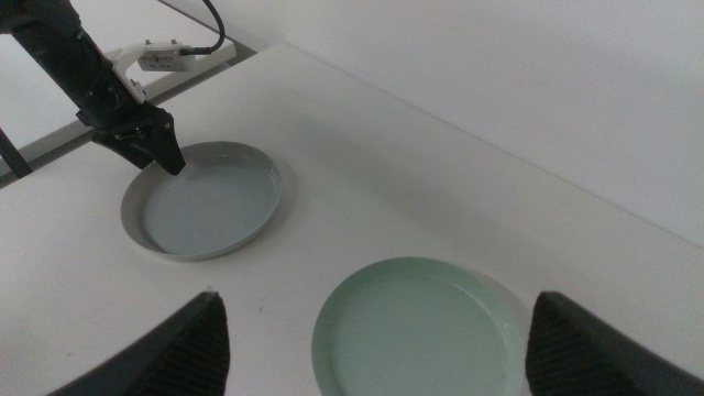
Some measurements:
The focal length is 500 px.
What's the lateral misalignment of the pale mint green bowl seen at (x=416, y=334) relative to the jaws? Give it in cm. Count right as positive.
+5.4

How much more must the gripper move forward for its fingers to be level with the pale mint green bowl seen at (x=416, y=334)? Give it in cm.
30.5

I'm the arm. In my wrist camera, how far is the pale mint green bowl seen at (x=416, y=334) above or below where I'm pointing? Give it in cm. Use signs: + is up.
-22.0

